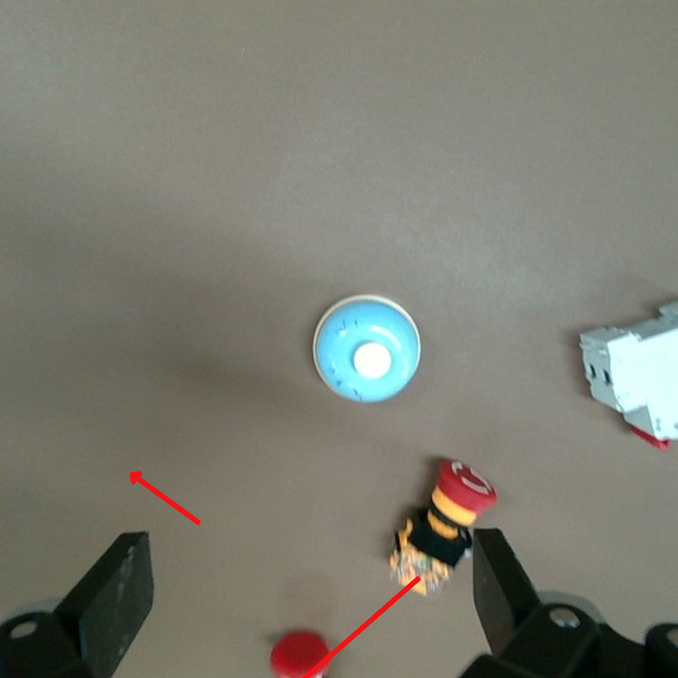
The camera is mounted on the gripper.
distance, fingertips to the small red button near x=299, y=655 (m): 0.23
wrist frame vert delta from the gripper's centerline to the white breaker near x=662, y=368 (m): 0.03 up
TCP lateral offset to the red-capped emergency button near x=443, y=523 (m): 0.07 right
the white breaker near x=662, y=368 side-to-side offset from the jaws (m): 0.19 right
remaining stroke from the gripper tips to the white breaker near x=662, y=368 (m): 0.15
